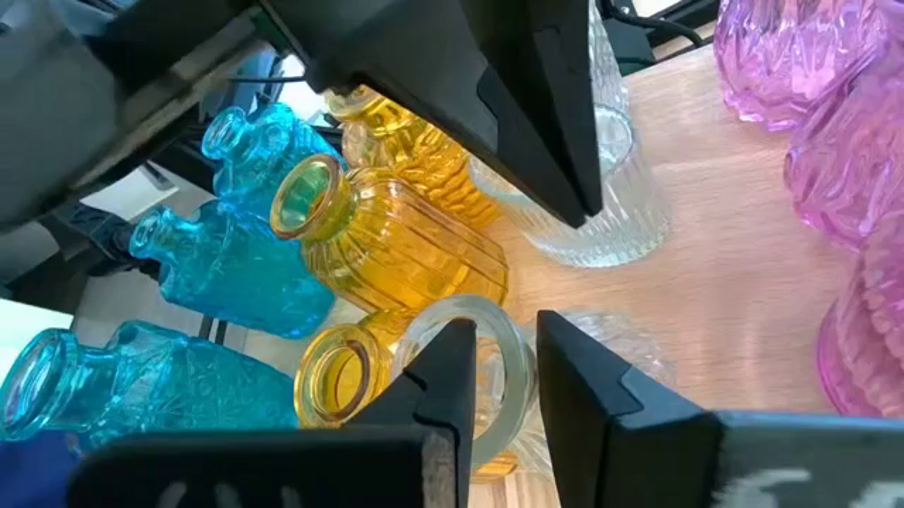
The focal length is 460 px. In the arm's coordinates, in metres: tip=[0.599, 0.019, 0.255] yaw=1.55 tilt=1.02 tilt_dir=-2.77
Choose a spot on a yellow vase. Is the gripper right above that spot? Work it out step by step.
Yellow vase: pixel (390, 253)
Going straight down, the gripper lands at: (503, 333)
Error right in the image: about -0.054 m
Error up in the image: about 0.049 m
Image right, in the arm's axes = (cos(yaw), sin(yaw)) = (cos(1.55), sin(1.55)) = (0.021, 1.000)
Image up, in the arm's axes = (-sin(yaw), cos(yaw)) = (-1.000, 0.021)
Move = error right * image right + error up * image up = -0.054 * (0.021, 1.000) + 0.049 * (-1.000, 0.021) = (-0.050, -0.053) m
New position = tip + move = (0.599, 0.019) + (-0.050, -0.053) = (0.549, -0.034) m
Distance to move = sqrt((-0.050)^2 + (-0.053)^2) = 0.073 m
Lined up (within 0.02 m)? 0.073 >= 0.02, so no
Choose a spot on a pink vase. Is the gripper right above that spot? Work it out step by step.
Pink vase: pixel (788, 41)
Going straight down, the gripper lands at: (503, 333)
Error right in the image: about 0.095 m
Error up in the image: about 0.116 m
Image right, in the arm's axes = (cos(yaw), sin(yaw)) = (cos(1.55), sin(1.55)) = (0.021, 1.000)
Image up, in the arm's axes = (-sin(yaw), cos(yaw)) = (-1.000, 0.021)
Move = error right * image right + error up * image up = 0.095 * (0.021, 1.000) + 0.116 * (-1.000, 0.021) = (-0.114, 0.097) m
New position = tip + move = (0.599, 0.019) + (-0.114, 0.097) = (0.485, 0.116) m
Distance to move = sqrt((-0.114)^2 + 0.097^2) = 0.150 m
Lined up (within 0.02 m)? 0.150 >= 0.02, so no
